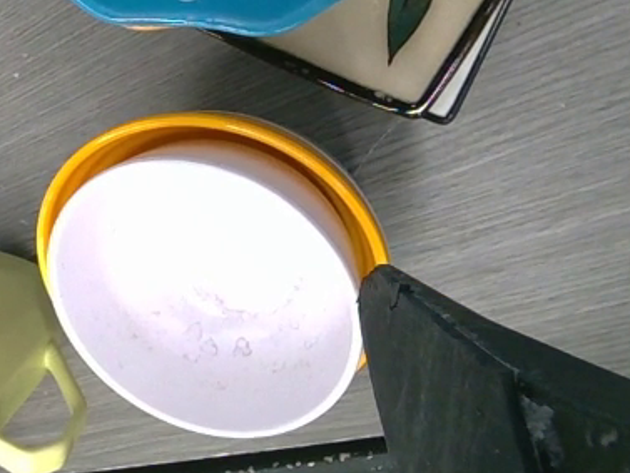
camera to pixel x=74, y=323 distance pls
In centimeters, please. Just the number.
25.7
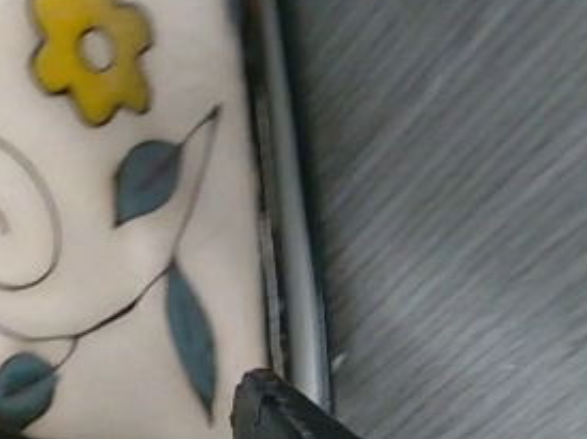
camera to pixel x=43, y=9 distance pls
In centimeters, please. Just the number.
19.1
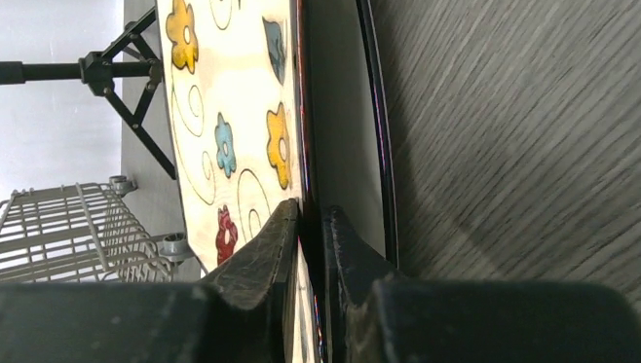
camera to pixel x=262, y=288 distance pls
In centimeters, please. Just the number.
7.8
